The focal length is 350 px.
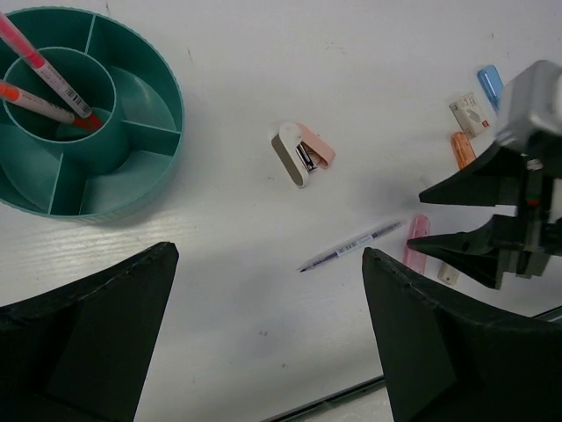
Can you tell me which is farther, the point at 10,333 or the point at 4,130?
the point at 4,130

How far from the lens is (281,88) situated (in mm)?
385

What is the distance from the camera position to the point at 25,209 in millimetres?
220

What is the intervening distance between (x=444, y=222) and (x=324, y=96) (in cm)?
21.8

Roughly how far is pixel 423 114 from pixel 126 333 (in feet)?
1.446

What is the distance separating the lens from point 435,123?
0.446 m

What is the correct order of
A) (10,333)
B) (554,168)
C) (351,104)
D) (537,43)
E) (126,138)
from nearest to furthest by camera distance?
1. (10,333)
2. (554,168)
3. (126,138)
4. (351,104)
5. (537,43)

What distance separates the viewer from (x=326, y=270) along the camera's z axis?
14.88 inches

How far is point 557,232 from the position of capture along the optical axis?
19.8 cm

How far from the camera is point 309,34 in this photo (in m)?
0.404

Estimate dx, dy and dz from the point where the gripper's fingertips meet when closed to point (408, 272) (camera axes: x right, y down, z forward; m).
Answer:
(0.046, 0.002, -0.041)

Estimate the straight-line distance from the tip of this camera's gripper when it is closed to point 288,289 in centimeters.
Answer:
22.3

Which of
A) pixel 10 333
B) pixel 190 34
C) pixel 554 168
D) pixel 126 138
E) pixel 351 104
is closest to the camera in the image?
pixel 10 333

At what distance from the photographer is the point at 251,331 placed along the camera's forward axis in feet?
1.136

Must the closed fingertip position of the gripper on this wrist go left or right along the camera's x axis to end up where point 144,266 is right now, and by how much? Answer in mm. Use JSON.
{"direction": "left", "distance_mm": 41}

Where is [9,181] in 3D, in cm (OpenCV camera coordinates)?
(-21.9, -2.6, 27.4)

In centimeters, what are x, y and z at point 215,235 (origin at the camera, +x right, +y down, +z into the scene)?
(-6.6, 2.1, 34.6)

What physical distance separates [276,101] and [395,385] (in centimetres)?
33.1

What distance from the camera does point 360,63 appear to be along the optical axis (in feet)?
1.381

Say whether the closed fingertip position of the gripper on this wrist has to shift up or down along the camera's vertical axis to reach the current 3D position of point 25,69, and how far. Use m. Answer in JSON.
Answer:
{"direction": "up", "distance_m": 0.106}

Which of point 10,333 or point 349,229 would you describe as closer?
point 10,333

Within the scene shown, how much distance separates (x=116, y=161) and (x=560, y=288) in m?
0.587

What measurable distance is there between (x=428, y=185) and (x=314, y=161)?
159 millimetres

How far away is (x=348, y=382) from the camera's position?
372 mm

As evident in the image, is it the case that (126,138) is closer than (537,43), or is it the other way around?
(126,138)

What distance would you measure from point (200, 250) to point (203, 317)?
0.215ft

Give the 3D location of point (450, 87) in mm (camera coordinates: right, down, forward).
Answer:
(228, -171, 461)
